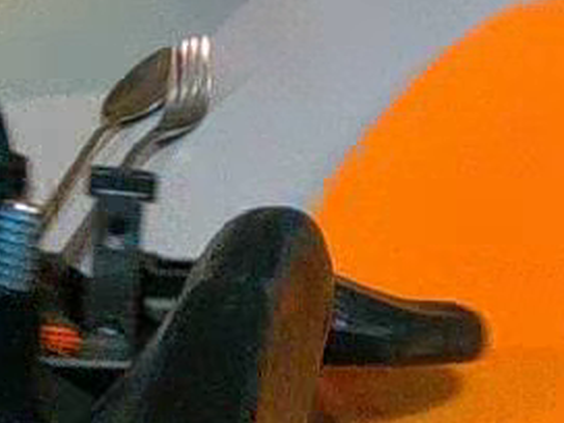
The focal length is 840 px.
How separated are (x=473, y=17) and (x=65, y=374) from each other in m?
0.283

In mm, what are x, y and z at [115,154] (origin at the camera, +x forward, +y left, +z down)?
(393, 74, -26)

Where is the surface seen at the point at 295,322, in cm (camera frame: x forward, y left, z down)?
(8.4, -0.2, 1.1)

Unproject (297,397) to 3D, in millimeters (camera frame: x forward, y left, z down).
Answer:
(85, -2, 19)

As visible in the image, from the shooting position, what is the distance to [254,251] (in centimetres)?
8.9

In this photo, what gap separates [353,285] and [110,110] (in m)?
0.272

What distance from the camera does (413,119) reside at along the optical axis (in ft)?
1.017

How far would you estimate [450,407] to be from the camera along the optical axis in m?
0.202

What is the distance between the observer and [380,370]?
0.213m

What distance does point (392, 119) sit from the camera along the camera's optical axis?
31.2 cm

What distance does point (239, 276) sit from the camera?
0.082m

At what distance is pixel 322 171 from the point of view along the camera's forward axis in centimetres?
32.2

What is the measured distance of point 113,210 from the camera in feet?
0.608

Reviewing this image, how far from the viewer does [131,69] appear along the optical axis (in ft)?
1.459

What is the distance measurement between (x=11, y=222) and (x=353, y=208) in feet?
0.536
